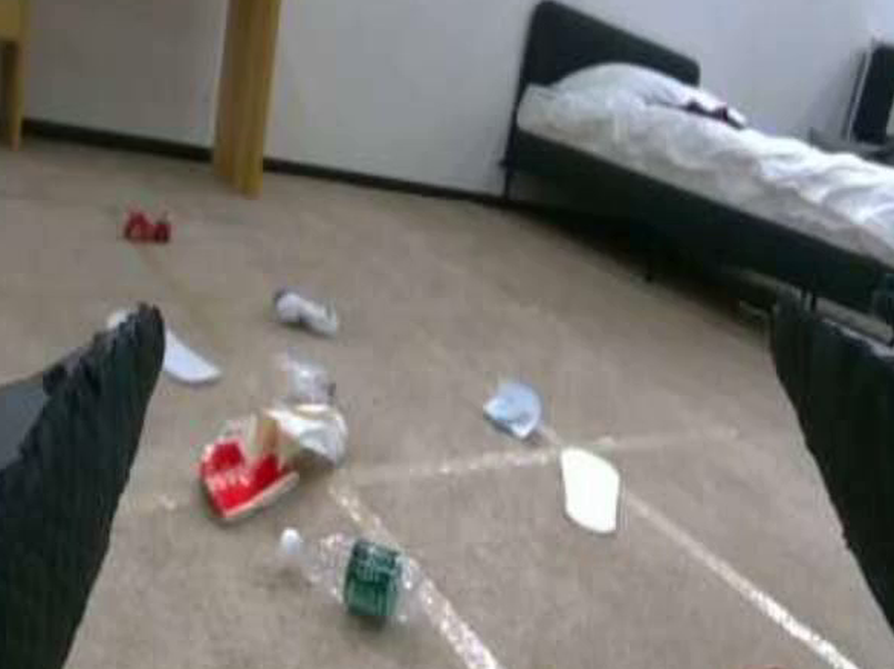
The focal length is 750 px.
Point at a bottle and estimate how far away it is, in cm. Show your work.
Pixel: (372, 576)
Opposite edges: (279, 550), (420, 597)
Apparent span = √((420 − 279)² + (597 − 550)²) = 149 px
Real span ≈ 18.4 cm
Distance from the camera = focal length × real span / apparent span = 750 × 18.4 / 149 = 92.6 cm
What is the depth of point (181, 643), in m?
0.774
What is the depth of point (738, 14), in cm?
481.5
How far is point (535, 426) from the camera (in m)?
1.501
